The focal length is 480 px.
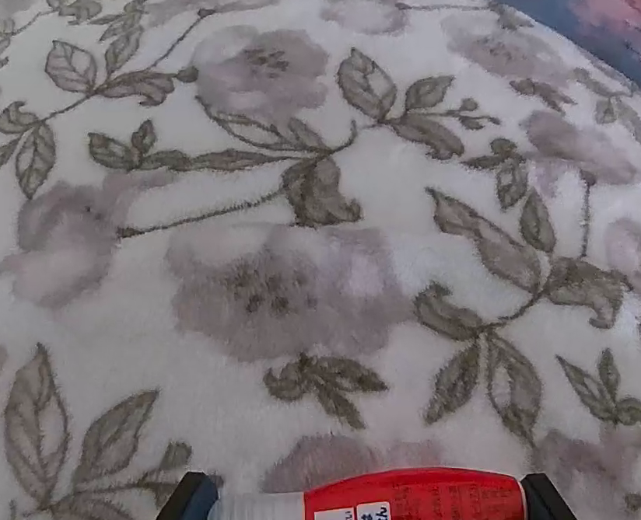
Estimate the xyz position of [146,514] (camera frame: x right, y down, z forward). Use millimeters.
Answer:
(-53, 72, 119)

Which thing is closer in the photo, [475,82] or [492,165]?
[492,165]

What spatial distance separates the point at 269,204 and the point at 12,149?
123 millimetres

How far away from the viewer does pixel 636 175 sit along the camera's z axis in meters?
0.210

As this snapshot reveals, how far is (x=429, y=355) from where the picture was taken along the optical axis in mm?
151

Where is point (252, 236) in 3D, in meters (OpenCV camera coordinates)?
(-0.023, -0.008, 0.165)

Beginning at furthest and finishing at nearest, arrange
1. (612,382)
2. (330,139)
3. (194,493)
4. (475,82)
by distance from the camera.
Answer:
(475,82), (330,139), (612,382), (194,493)

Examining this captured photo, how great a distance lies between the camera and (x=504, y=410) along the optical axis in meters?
0.144

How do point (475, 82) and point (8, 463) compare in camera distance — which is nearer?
point (8, 463)

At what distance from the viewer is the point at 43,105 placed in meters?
0.191

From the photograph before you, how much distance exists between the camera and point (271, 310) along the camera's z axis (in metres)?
0.153

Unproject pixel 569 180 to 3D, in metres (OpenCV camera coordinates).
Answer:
(0.113, -0.041, 0.198)

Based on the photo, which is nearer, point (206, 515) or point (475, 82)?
point (206, 515)

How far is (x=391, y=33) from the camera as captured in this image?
234mm

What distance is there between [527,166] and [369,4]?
0.438 ft

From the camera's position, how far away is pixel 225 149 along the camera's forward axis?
18.3 centimetres

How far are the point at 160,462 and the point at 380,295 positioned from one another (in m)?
0.089

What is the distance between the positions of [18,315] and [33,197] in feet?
0.167

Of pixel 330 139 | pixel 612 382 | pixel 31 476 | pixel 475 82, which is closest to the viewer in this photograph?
pixel 31 476

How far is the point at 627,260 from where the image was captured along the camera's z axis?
18.2cm

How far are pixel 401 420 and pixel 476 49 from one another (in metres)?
0.204

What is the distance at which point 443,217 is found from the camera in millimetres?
178

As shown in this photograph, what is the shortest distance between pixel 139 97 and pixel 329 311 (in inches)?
5.14
